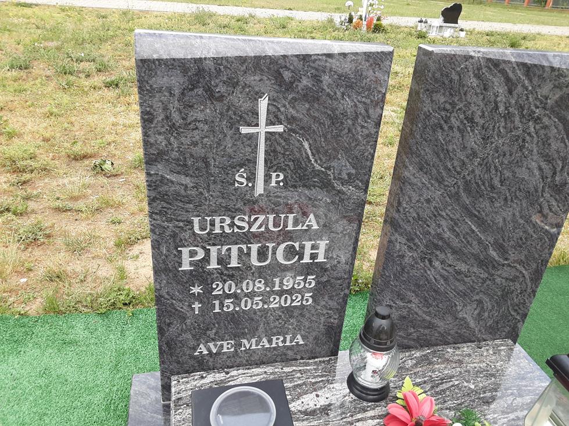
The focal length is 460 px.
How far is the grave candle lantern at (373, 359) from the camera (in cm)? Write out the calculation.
Edges: (378, 306), (371, 402)
Physical span ≈ 27.8 cm
Span in the image = sqrt((378 - 371)^2 + (402 - 306)^2) = 96 px
Depth = focal length * physical span / span in the image = 460 * 27.8 / 96 = 133.2 cm
